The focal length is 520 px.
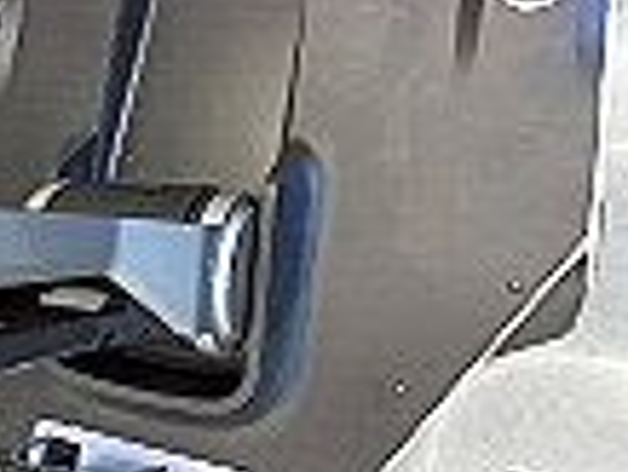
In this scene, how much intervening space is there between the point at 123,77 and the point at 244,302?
0.281 metres

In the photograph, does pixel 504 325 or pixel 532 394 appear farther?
pixel 532 394

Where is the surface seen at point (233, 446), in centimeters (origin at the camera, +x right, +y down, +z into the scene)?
(-6.3, 16.5, 39.9)

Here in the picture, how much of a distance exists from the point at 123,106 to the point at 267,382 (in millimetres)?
309

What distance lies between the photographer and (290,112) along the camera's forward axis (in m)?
0.432

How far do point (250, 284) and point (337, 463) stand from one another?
145 mm

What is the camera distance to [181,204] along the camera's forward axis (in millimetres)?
352

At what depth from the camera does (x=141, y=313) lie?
0.301m

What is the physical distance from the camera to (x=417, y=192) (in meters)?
0.399

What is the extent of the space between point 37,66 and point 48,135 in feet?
0.257

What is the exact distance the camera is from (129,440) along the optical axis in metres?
0.430

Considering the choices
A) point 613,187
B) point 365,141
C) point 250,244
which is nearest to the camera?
point 250,244

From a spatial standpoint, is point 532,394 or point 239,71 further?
point 532,394

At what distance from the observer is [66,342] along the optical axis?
0.245m

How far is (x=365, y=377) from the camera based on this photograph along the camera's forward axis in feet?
1.259

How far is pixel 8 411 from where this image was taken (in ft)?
1.540

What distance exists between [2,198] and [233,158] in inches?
9.34

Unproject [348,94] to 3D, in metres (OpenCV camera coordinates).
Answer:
(0.026, -0.112, 0.420)

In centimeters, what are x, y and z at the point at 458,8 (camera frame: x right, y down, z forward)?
(10.8, -17.3, 41.2)

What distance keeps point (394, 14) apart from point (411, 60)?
0.137 ft

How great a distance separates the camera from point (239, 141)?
0.470 meters

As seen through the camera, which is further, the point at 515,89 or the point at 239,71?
the point at 239,71

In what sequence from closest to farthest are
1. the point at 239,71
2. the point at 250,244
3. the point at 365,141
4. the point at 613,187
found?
the point at 250,244 < the point at 365,141 < the point at 239,71 < the point at 613,187
